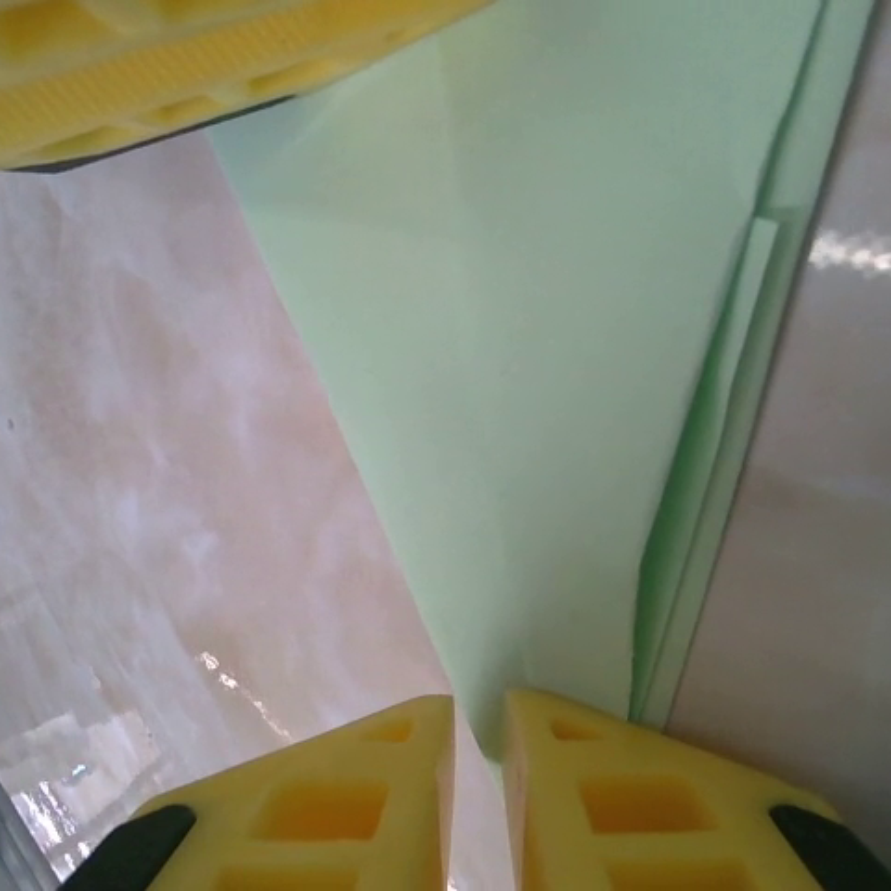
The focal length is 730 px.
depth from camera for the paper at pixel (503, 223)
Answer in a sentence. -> I'd say 80 mm.
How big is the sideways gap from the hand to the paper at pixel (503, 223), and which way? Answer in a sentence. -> I'd say 2 mm right.
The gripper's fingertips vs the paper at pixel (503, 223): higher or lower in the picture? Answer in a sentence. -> The gripper's fingertips are lower in the picture.
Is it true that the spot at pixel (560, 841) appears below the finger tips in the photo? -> Yes.
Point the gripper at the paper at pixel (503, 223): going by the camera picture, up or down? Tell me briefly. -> Up from the camera's view.
